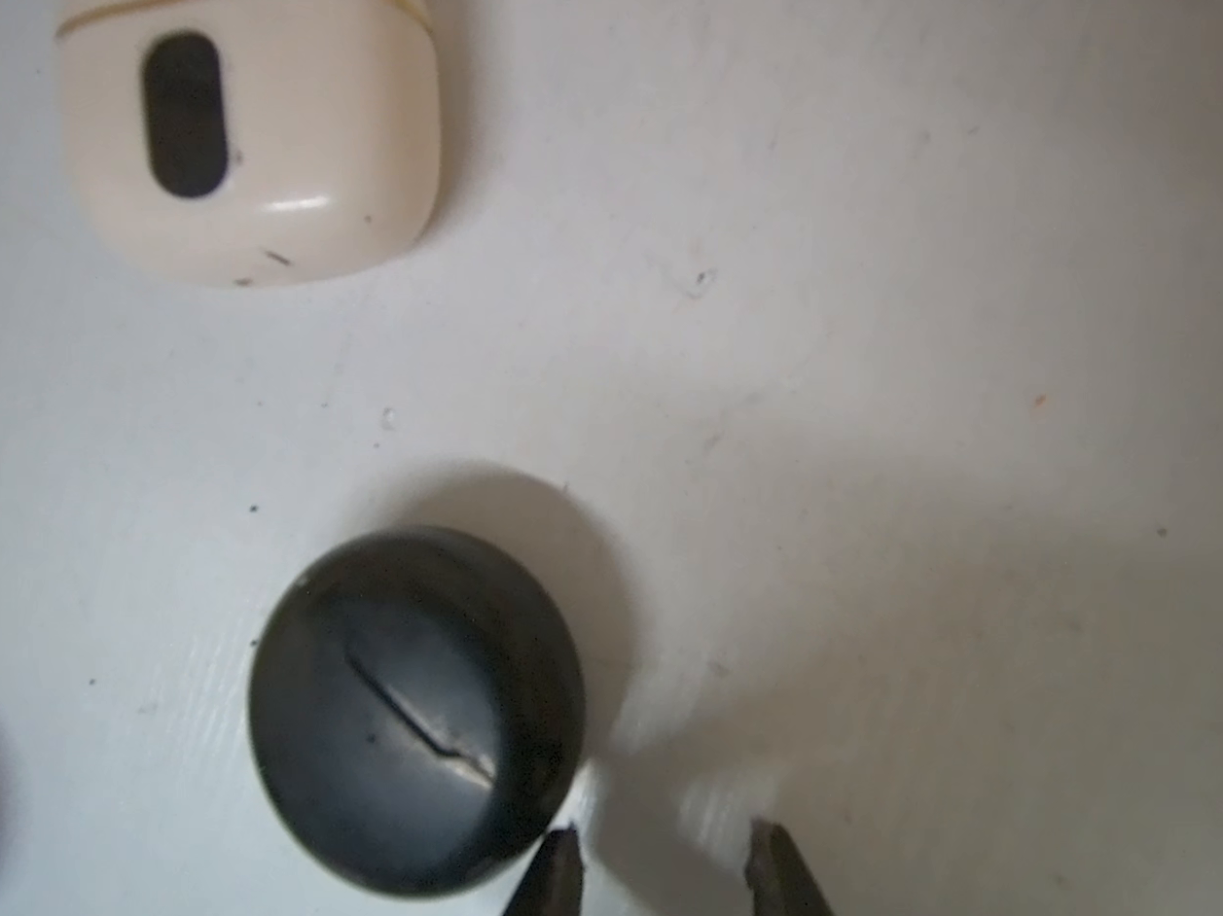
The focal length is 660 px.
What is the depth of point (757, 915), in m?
0.09
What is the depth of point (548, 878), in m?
0.08
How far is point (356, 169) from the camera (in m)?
0.09
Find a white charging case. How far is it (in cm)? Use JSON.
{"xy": [247, 74], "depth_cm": 8.3}
